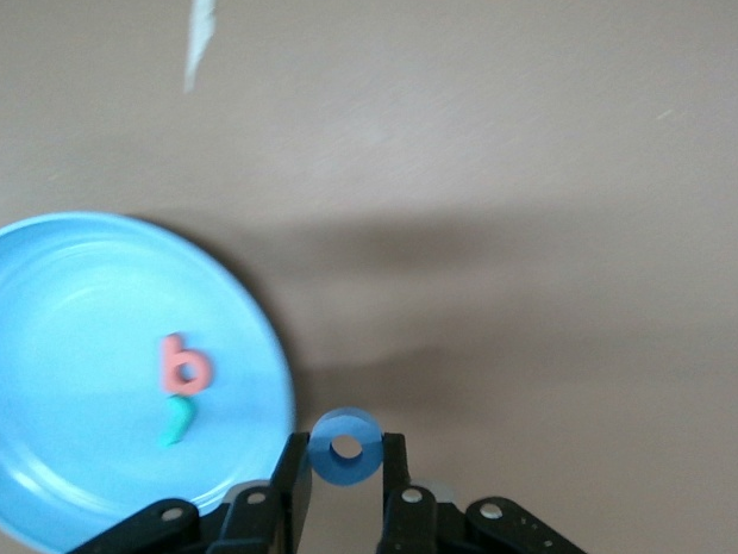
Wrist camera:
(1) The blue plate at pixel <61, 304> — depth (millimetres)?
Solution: 255 millimetres
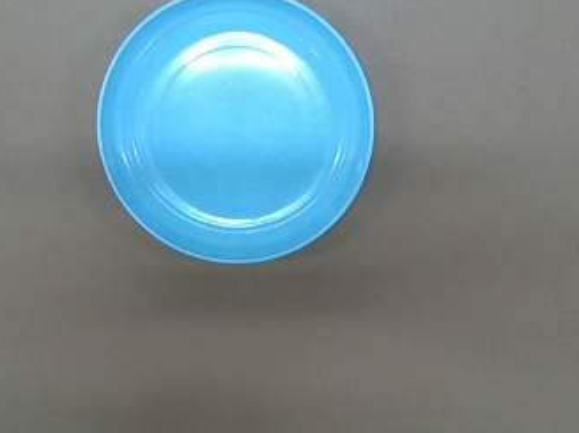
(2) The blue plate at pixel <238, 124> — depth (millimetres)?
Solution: 507 millimetres
